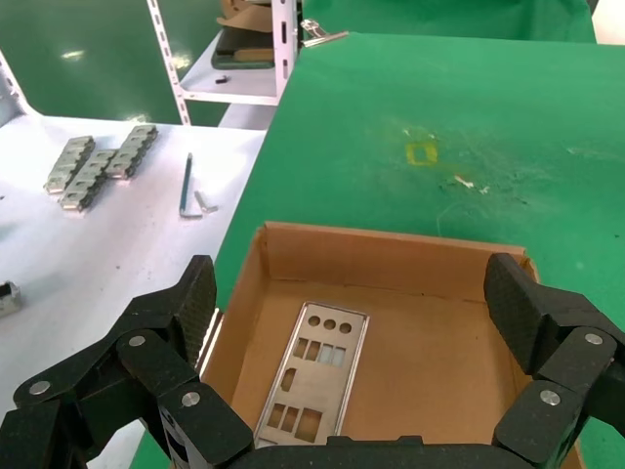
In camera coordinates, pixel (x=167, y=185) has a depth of 57.4 cm.
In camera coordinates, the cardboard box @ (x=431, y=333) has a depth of 28.2 cm.
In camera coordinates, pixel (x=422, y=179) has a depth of 39.3 cm.
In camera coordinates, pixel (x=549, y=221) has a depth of 35.3 cm.
